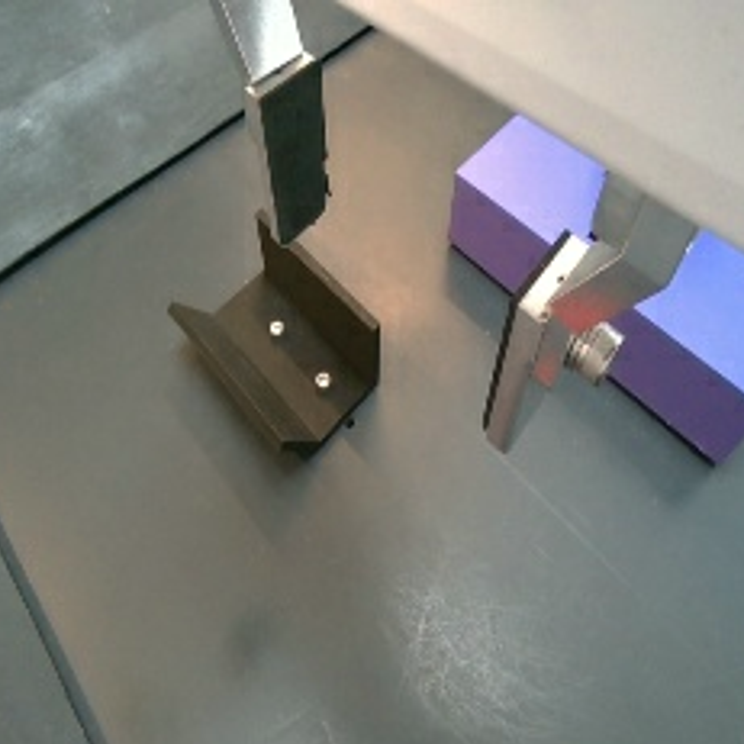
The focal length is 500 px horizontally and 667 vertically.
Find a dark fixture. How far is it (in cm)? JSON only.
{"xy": [278, 352], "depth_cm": 36.3}
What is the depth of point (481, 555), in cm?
30.5
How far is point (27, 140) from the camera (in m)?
0.406
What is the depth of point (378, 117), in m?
0.493
